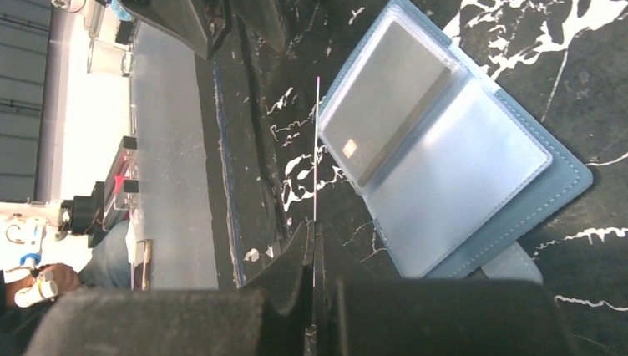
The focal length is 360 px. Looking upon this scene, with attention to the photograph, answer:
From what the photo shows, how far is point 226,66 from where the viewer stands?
1.466ft

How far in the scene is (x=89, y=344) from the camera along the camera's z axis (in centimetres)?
3.0

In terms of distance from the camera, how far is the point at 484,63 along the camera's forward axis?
18.0 cm

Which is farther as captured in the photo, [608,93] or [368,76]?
[368,76]

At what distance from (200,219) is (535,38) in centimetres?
41.8

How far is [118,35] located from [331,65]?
962mm

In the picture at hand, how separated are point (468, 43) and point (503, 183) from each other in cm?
8.1

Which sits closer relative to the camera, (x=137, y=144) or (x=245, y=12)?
(x=245, y=12)

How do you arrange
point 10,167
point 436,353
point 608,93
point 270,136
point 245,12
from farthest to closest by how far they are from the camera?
point 10,167 > point 270,136 > point 245,12 > point 608,93 > point 436,353

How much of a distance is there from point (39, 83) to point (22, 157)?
499mm

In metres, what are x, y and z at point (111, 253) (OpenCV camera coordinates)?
(-0.500, 0.187, 0.895)

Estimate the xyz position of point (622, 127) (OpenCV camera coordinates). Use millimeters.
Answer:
(117, -19, 134)

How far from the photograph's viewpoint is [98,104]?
7.550ft

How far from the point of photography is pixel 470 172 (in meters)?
0.167

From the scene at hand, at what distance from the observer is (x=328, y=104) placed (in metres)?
0.250

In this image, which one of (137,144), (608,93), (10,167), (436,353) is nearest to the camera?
(436,353)

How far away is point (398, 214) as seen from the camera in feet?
0.664

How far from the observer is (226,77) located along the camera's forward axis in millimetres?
444

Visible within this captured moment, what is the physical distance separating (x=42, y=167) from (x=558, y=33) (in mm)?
2478

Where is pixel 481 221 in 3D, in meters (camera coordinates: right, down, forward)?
(0.075, 0.020, 0.160)

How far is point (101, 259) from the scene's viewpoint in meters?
0.946

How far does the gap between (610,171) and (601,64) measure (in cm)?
4.3
